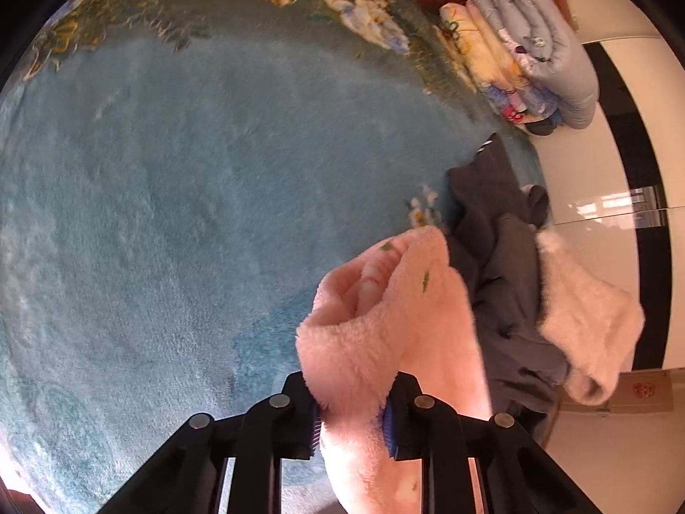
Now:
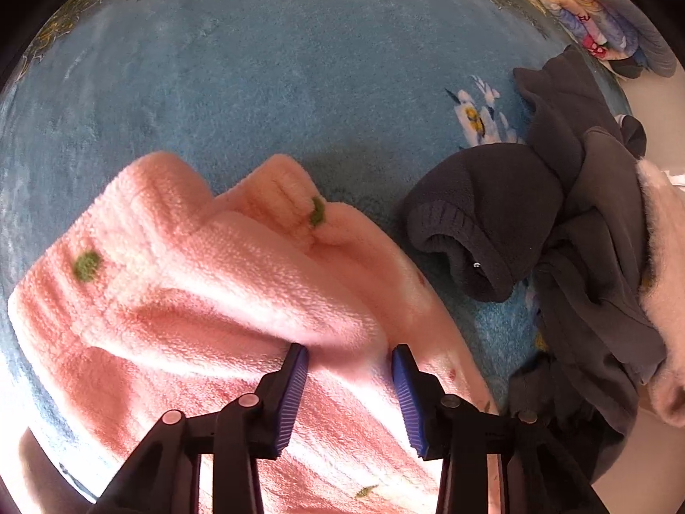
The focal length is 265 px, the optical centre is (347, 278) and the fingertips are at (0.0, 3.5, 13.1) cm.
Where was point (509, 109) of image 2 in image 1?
[443, 205]
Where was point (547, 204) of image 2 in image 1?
[469, 279]
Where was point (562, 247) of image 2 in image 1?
[479, 306]
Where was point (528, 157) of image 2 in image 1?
[456, 247]
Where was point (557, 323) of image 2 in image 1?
[486, 353]
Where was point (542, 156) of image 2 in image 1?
[466, 245]
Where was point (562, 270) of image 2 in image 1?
[480, 320]
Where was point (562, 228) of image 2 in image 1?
[479, 293]
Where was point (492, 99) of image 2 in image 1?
[432, 200]
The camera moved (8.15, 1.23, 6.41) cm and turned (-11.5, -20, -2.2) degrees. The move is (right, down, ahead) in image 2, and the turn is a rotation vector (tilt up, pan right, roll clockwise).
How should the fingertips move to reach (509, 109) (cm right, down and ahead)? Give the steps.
Same point in image 1: (443, 205)
Lens distortion: too large to triangulate
Estimated depth ≈ 18.0 cm
Right of the camera ≈ 15.6 cm
Down from the camera ≈ -16.3 cm
From the fingertips = (right, down, depth) − fingertips = (15.6, -16.3, 18.0) − (0.0, 3.5, 13.1) = (15.6, -19.8, 4.9) cm
Between the fingers? no
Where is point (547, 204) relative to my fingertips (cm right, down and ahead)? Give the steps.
Same point in image 1: (469, 279)
Lens distortion: too large to triangulate
Estimated depth ≈ 14.0 cm
Right of the camera ≈ 13.9 cm
Down from the camera ≈ -5.2 cm
From the fingertips = (right, down, depth) − fingertips = (13.9, -5.2, 14.0) − (0.0, 3.5, 13.1) = (13.9, -8.7, 0.9) cm
Between the fingers? no
